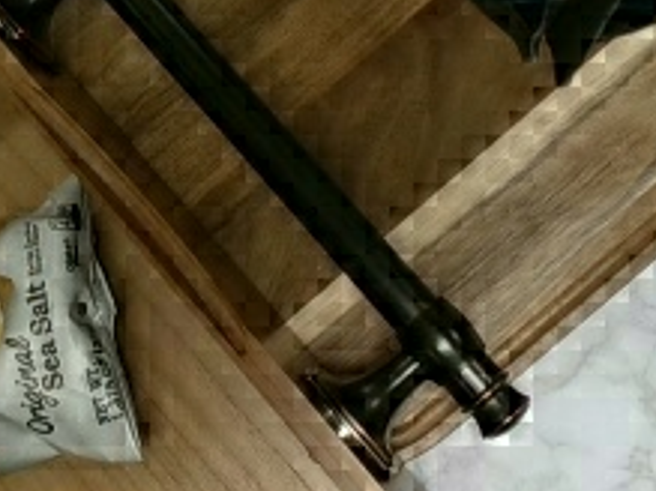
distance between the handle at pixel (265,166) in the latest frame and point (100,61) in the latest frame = 12.8 cm.
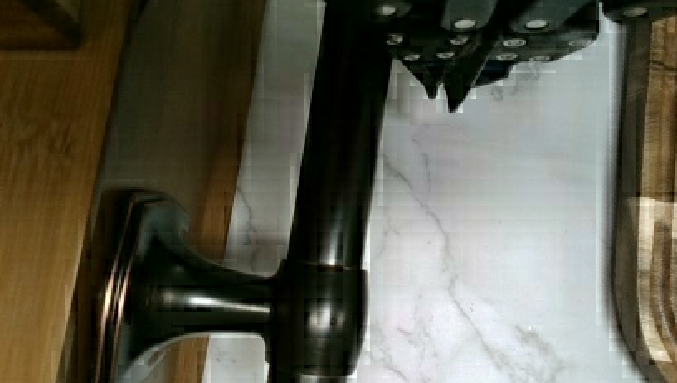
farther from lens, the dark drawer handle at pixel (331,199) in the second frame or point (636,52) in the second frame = Point (636,52) in the second frame.
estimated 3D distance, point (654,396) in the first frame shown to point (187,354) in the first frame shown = 22.2 cm.
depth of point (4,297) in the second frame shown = 8.3 cm.
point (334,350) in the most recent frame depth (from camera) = 10.9 cm.
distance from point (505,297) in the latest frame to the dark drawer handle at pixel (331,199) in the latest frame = 13.3 cm.
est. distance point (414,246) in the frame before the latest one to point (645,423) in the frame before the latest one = 13.8 cm.
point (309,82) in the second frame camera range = 22.5 cm.
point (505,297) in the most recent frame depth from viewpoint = 21.7 cm.
